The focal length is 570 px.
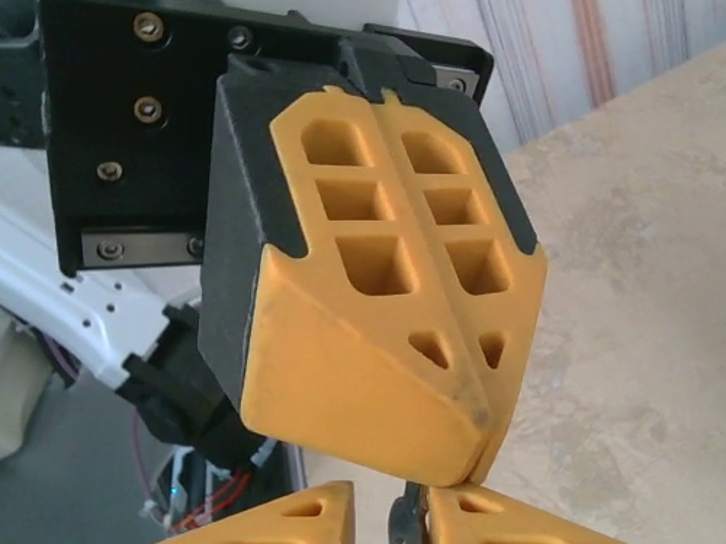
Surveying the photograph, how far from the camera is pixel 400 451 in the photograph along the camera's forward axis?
8.3cm

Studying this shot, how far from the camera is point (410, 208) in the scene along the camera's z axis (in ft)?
0.301

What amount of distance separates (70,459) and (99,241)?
1.933 feet

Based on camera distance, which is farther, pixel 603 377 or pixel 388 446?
pixel 603 377

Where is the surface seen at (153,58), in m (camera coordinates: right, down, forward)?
(-0.039, -0.039, 0.109)

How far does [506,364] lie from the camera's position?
84mm

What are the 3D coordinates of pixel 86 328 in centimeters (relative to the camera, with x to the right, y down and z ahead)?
(-18.7, 3.9, 39.4)

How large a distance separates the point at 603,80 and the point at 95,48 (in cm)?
74.9

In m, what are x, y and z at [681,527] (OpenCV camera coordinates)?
(0.183, 0.146, 0.311)

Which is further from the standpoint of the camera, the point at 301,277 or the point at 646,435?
the point at 646,435

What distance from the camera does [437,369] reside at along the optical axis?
0.078m

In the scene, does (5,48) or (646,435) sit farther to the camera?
(646,435)

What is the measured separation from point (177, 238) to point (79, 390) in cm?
67.2

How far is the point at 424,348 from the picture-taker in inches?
3.22

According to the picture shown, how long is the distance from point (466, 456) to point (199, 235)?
90 millimetres

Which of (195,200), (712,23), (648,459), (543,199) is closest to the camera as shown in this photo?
(195,200)

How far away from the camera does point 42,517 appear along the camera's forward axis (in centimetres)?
57.0

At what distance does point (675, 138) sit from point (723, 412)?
0.328 metres

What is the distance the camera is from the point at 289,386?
84mm

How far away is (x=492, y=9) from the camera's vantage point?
0.661 m

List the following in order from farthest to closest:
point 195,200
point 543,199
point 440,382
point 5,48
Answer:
point 543,199 > point 5,48 > point 195,200 > point 440,382

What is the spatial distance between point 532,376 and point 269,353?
0.386m

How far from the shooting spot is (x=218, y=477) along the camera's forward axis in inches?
19.19
